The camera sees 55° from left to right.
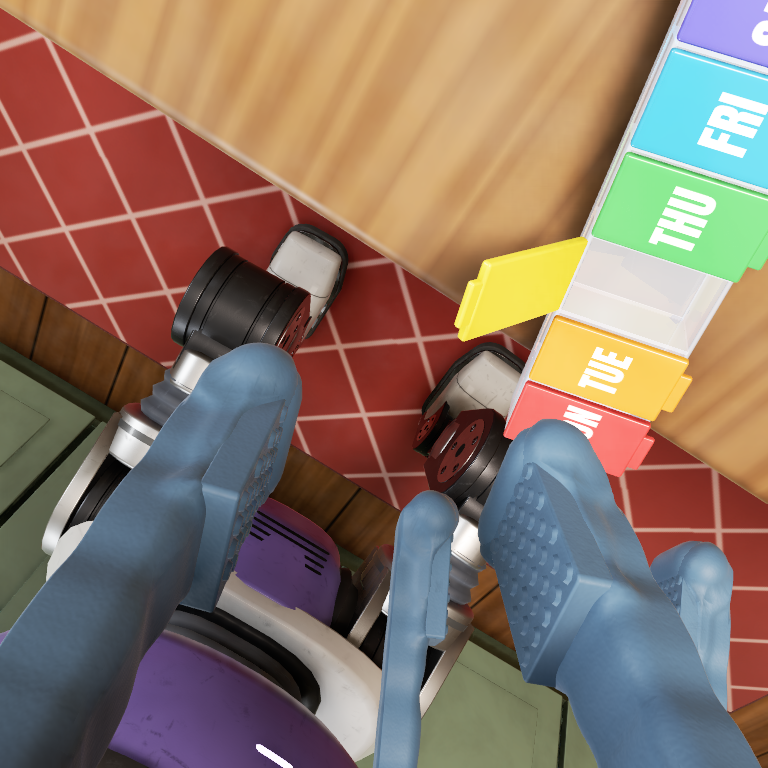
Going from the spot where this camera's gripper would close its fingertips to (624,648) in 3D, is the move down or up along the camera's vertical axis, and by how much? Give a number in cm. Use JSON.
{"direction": "down", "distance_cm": 2.1}

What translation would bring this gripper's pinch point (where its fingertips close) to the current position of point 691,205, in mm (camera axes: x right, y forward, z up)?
(79, 56, 60)

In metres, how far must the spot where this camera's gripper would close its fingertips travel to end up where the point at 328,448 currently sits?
1.230

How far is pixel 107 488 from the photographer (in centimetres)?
77.2

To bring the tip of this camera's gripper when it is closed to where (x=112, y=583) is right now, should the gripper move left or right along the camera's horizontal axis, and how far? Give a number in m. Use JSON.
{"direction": "left", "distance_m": 0.031}

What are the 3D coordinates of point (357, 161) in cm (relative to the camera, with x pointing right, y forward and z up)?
(-0.9, 23.6, 7.2)

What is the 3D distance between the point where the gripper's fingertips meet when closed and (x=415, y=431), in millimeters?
1145

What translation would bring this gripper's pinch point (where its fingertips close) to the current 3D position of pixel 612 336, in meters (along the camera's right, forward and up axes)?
(0.067, 0.084, 0.027)

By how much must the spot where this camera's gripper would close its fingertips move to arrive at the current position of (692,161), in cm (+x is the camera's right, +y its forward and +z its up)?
(7.6, 5.0, 6.9)

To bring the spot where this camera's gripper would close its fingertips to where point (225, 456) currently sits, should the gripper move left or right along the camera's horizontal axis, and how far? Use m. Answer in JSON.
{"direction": "left", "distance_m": 0.024}

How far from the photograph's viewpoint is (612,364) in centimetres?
22.4

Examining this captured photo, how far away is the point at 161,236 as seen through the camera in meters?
1.189

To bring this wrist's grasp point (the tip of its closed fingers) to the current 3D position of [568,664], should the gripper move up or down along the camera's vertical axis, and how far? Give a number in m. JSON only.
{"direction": "down", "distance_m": 0.027}

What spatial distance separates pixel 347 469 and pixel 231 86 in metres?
1.169

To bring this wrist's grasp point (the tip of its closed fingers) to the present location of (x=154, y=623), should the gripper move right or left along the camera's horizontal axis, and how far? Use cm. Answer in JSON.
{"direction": "left", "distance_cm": 3.0}

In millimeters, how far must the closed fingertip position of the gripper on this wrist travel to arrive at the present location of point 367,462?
1222

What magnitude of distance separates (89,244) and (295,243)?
405 mm

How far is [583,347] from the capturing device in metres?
0.223

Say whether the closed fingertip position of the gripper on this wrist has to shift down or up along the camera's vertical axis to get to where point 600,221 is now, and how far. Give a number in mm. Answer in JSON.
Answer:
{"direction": "up", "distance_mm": 58}

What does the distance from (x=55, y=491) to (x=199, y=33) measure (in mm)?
1125
